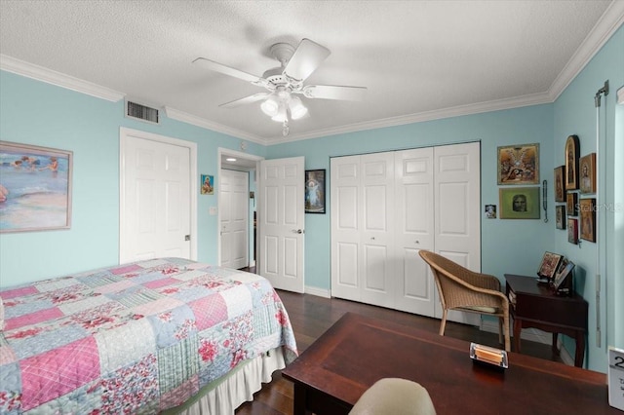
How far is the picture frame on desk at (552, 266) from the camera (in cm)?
237.9
